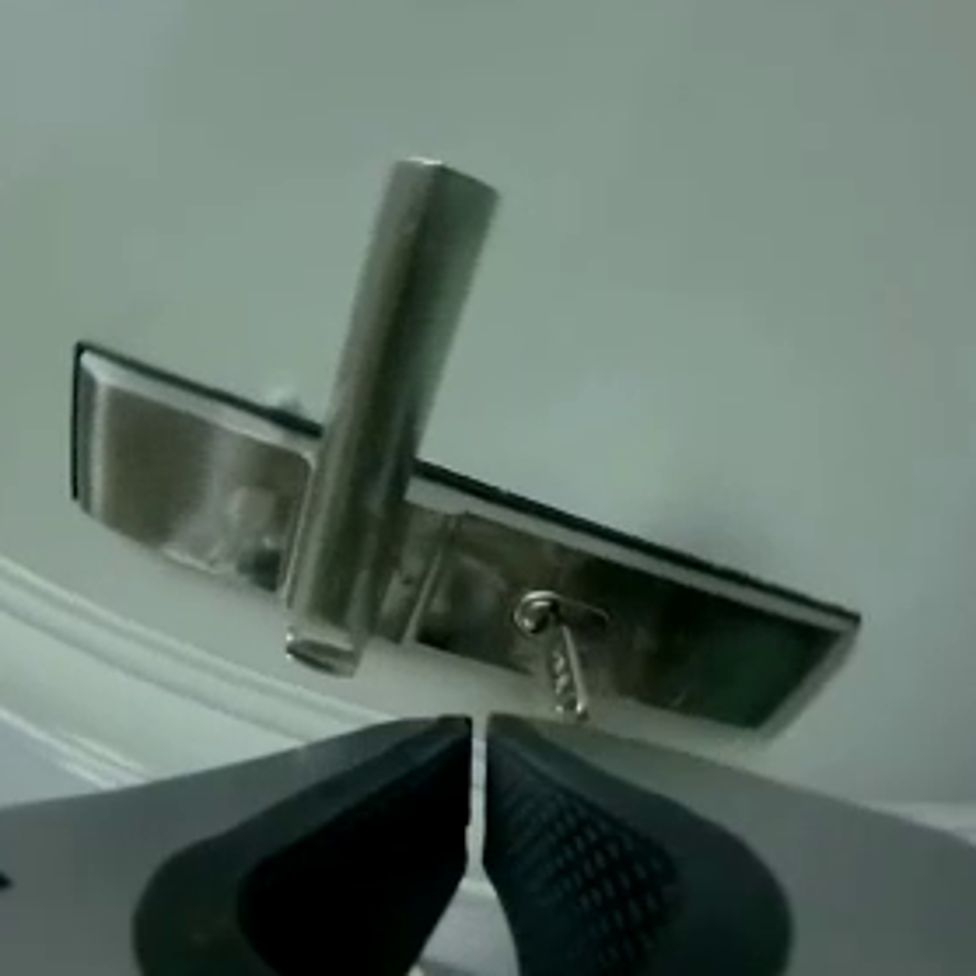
(1) Quick check: the handle wider than 0.008 m? Reply YES or NO.
Solution: YES
(2) which is nearer, the lock plate or the handle
Solution: the handle
(3) How much is the distance from the handle @ (432, 232) to the lock plate @ (180, 467)?
Solution: roughly 0.140 m
